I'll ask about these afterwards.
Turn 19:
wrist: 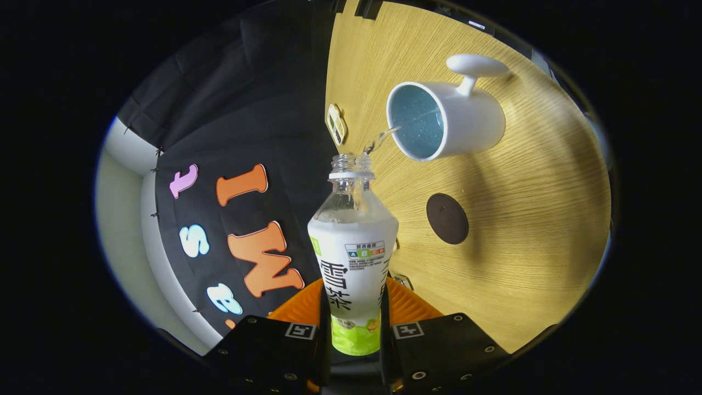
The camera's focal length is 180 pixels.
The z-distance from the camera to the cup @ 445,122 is 9.6cm.
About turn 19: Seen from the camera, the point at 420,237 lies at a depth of 41.2cm.
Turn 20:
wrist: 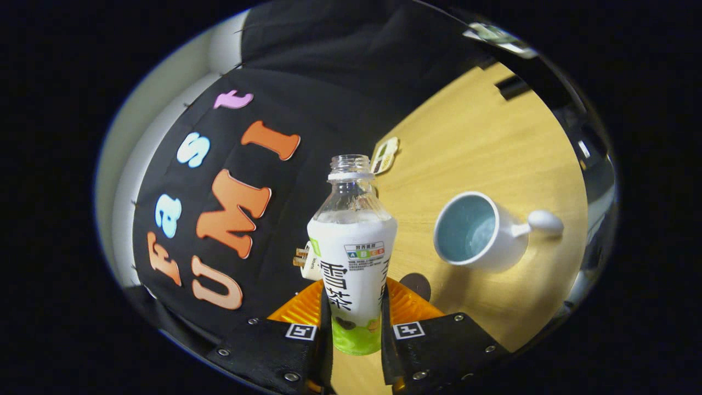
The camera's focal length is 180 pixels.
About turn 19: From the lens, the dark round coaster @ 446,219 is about 29.3cm away.
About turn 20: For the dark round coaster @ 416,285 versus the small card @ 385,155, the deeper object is the small card.
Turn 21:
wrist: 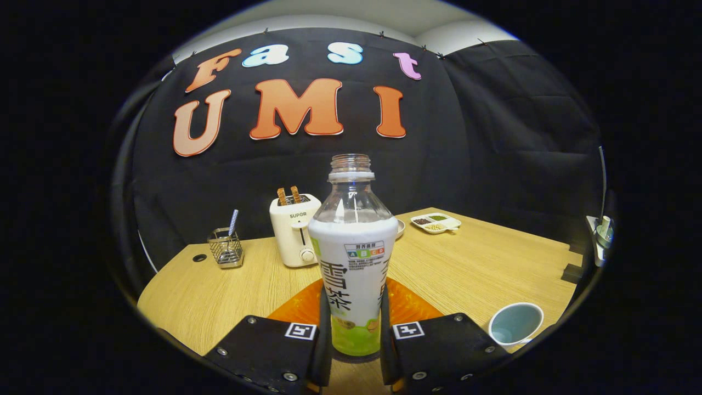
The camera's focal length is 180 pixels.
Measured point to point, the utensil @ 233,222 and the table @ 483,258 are 62.8cm apart.
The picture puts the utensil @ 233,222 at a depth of 38.8cm.
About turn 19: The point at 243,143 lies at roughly 78.7cm from the camera.
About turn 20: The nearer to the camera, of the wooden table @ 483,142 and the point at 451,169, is the wooden table @ 483,142.
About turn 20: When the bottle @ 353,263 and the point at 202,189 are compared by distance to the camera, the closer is the bottle @ 353,263.
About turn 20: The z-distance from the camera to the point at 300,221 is 70.9cm.
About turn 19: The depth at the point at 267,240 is 68.9cm.
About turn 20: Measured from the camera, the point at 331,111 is 88.2cm away.
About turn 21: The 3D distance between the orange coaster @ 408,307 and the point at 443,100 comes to 121.5cm.
